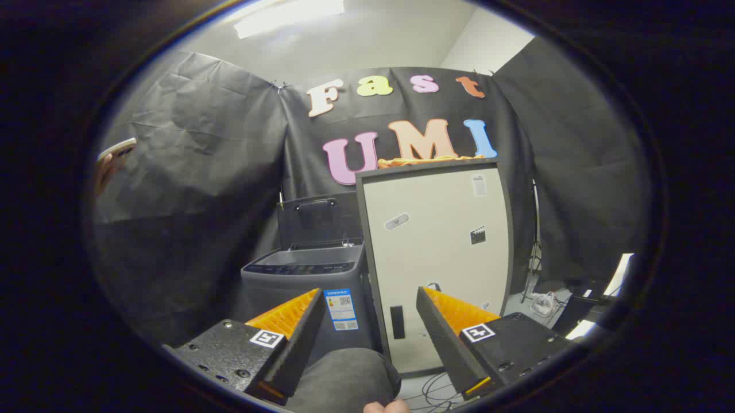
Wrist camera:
(1) Which of the grey top-loading washing machine @ (304, 287) and the point at (308, 131) is the camera farther from?
Solution: the point at (308, 131)
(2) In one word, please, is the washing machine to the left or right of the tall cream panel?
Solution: Left
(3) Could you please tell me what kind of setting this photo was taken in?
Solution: It is an indoor space with dark sheeting hung over the walls and a bright light on the ceiling.
(4) Is the point at (301, 85) nearer to the camera than the tall cream cabinet @ (436, 241), or the other way round?
Solution: the tall cream cabinet @ (436, 241)
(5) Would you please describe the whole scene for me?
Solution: A fisheye view looks past two gripper fingers with orange inner parts towards a dark grey washing machine with its lid open. A tall cream panel with a dark frame and a few stickers stands beside it. Large colourful letters decorate the dark sheeting behind them.
